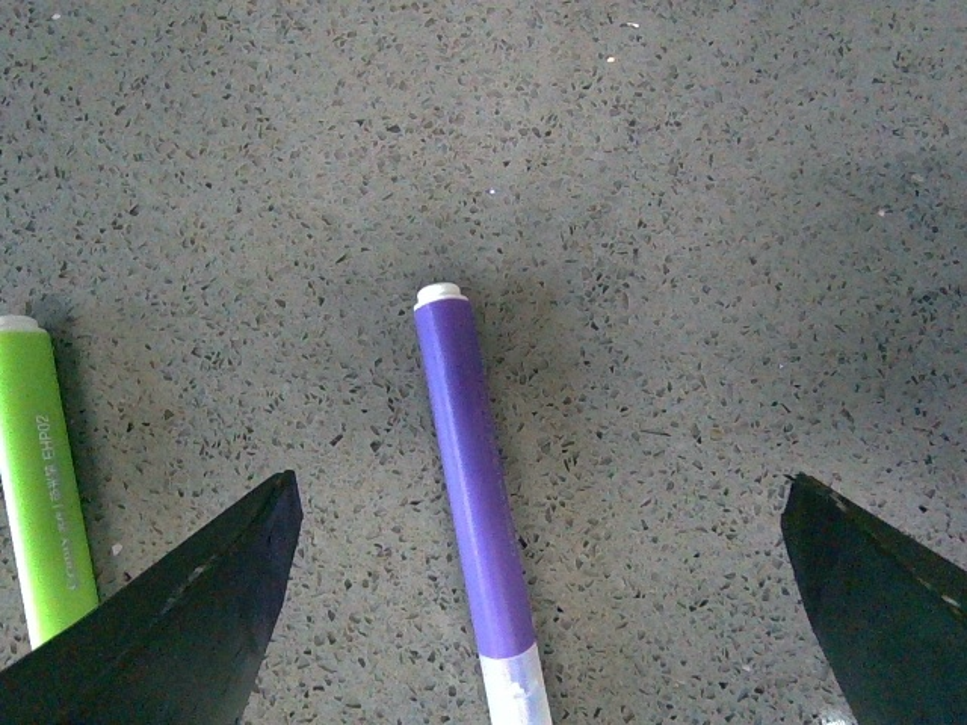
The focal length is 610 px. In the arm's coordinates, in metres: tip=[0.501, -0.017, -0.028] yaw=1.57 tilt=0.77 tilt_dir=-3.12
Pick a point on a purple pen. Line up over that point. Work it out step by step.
Purple pen: pixel (476, 500)
Going straight down, the gripper lands at: (517, 507)
Error right in the image ≈ -0.011 m
Error up in the image ≈ 0.001 m
Image right, in the arm's axes = (cos(yaw), sin(yaw)) = (cos(1.57), sin(1.57)) = (0.001, 1.000)
Image up, in the arm's axes = (-sin(yaw), cos(yaw)) = (-1.000, 0.001)
Move = error right × image right + error up × image up = -0.011 × (0.001, 1.000) + 0.001 × (-1.000, 0.001) = (-0.001, -0.011) m
New position = tip + move = (0.501, -0.017) + (-0.001, -0.011) = (0.500, -0.028) m
Length of the move = √((-0.001)² + (-0.011)²) = 0.011 m
Already lined up (within 0.02 m)? 0.011 < 0.02, so yes
